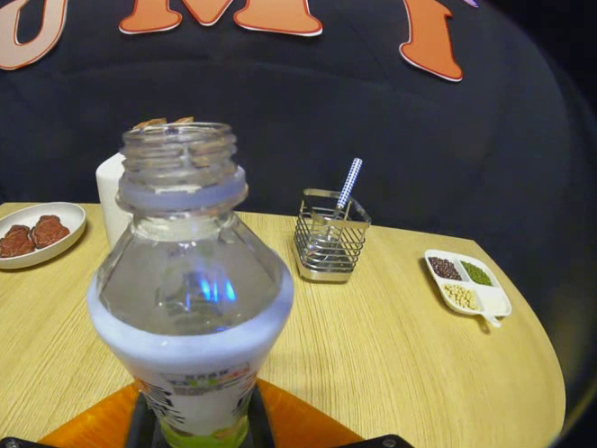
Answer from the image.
Find an oval plate. Give the pixel, then the depth in cm. If it isn't there, say "unknown".
=> x=31, y=234, 30 centimetres
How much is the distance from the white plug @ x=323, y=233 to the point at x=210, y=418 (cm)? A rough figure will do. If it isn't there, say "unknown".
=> unknown
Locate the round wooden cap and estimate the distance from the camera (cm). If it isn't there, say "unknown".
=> unknown
